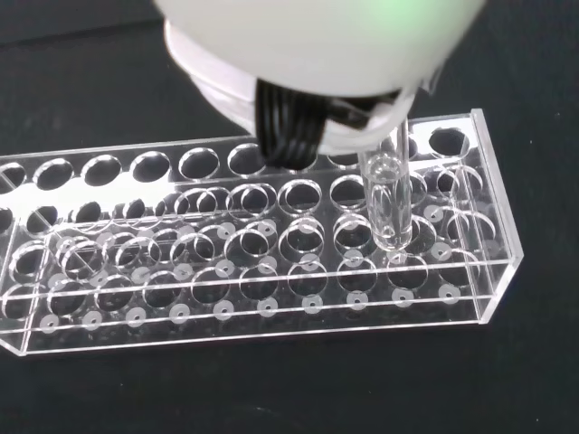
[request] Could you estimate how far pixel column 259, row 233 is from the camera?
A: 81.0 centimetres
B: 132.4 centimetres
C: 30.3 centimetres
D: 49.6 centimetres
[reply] C: 30.3 centimetres
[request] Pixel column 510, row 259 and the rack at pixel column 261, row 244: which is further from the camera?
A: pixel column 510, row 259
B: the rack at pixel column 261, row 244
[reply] B: the rack at pixel column 261, row 244
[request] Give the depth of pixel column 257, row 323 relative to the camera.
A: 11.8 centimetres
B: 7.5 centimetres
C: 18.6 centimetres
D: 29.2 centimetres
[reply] D: 29.2 centimetres
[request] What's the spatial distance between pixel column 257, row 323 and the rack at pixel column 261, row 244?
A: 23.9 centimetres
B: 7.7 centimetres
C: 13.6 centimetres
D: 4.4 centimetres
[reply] D: 4.4 centimetres
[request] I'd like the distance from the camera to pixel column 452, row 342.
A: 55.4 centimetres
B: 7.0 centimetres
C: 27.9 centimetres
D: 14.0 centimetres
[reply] C: 27.9 centimetres
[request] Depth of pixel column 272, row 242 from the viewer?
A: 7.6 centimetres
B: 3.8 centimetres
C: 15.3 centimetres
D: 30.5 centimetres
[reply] D: 30.5 centimetres
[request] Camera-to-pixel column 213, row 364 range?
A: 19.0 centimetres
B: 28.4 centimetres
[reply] B: 28.4 centimetres
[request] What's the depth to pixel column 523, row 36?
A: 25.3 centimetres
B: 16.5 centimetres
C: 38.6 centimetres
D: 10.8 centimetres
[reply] C: 38.6 centimetres
